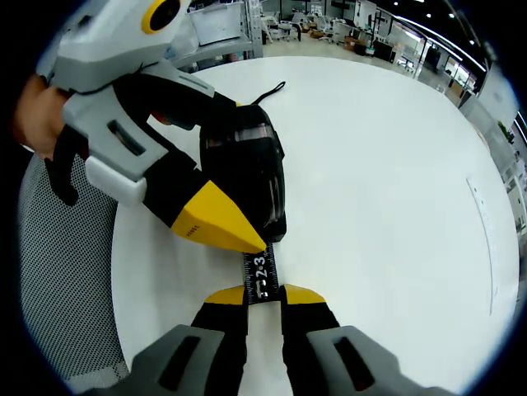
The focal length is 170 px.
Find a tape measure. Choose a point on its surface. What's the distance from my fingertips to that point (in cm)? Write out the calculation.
Where the fingertips would meet: at (271, 283), depth: about 12.5 cm
Tape measure: at (262, 285), depth: about 11.2 cm
Forward = object depth - fingertip depth = 11.2 - 12.5 = -1.3 cm
Right of the fingertips: about -0.7 cm
Down from the fingertips: about -0.6 cm
Total distance = sqrt(forward^2 + right^2 + down^2) = sqrt((-1.3)^2 + (-0.7)^2 + (-0.6)^2) = 1.6 cm
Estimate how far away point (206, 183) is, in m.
0.075
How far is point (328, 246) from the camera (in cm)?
13.7
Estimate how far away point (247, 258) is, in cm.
11.8
